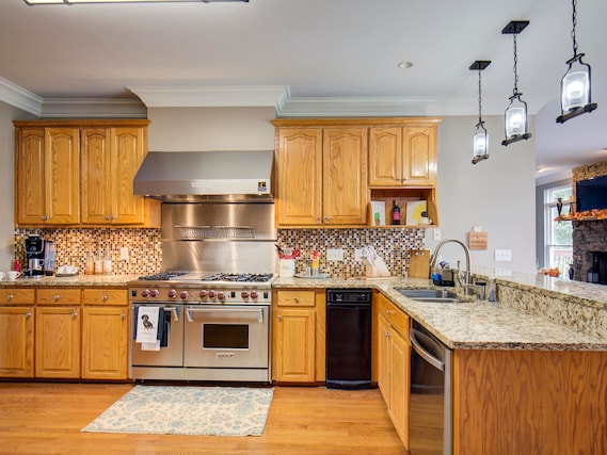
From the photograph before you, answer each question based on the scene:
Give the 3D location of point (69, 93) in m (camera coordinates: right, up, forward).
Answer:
(-2.24, 1.29, 3.49)

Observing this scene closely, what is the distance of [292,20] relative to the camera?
7.42 ft

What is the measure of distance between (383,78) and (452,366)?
245cm

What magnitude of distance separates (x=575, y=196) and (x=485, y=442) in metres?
6.84

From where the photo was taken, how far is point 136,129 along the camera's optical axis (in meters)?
3.43

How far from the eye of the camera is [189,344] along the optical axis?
304cm

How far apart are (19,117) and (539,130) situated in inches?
228

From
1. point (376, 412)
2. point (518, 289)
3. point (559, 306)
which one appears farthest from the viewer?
point (376, 412)

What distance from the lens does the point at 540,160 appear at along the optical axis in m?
6.13

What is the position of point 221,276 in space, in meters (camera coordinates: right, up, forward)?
(-0.75, -0.45, 3.32)

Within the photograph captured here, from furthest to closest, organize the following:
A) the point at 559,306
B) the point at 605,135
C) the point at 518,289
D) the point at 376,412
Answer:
the point at 605,135
the point at 376,412
the point at 518,289
the point at 559,306

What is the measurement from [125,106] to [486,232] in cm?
386

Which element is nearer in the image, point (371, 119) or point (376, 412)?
point (376, 412)

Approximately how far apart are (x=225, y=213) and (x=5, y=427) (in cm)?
227

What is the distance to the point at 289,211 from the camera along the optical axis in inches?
133

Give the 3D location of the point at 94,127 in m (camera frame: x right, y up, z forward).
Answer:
(-1.97, 0.94, 3.42)

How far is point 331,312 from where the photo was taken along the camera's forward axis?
3.02m

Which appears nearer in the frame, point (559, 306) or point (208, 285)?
point (559, 306)

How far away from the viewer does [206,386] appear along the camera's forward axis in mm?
3058

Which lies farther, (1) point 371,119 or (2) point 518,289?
(1) point 371,119

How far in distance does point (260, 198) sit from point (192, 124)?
95 centimetres

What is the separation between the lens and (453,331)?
1.52m

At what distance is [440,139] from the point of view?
11.9ft
